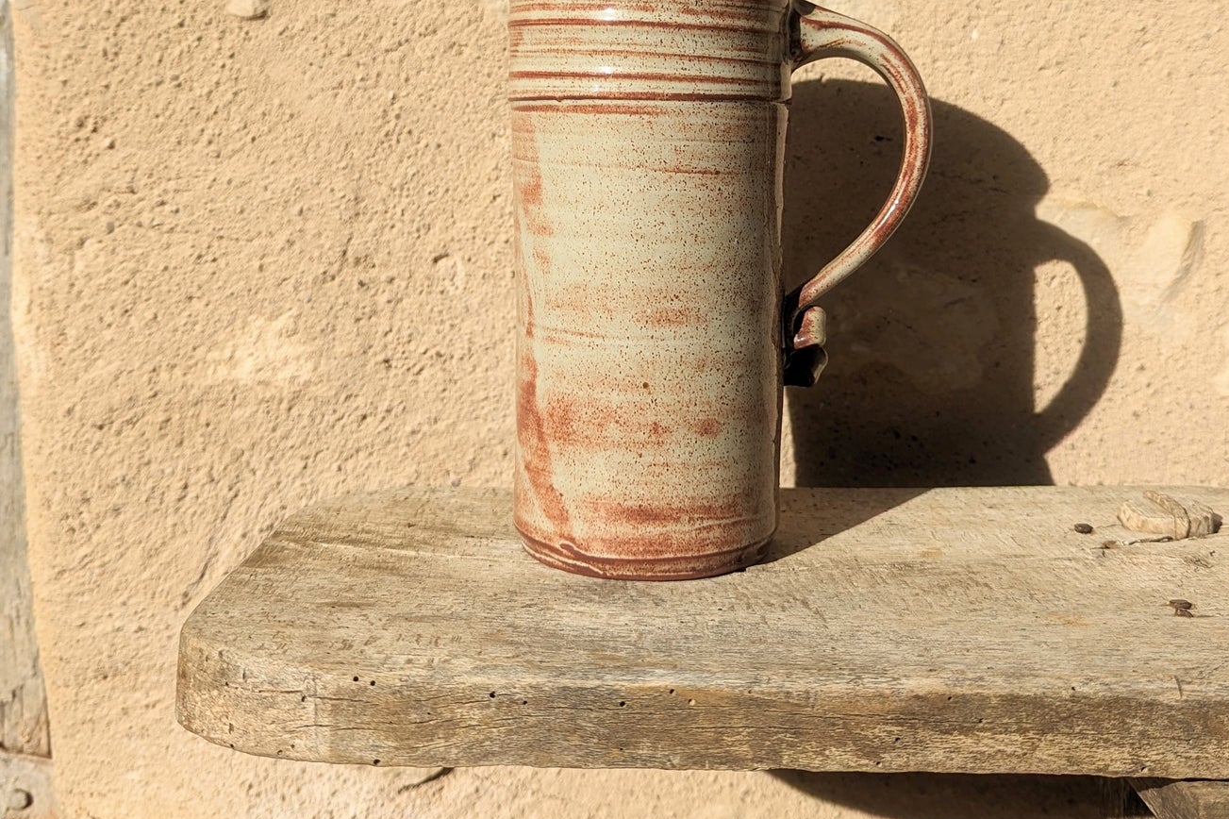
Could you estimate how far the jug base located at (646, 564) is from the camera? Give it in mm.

626 millimetres.

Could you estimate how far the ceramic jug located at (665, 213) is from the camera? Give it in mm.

612 millimetres.

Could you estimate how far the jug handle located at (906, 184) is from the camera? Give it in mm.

643 millimetres.

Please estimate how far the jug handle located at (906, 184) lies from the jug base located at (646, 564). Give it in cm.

Just about 16.9 centimetres.

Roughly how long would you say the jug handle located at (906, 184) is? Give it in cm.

That's around 13.4 centimetres.

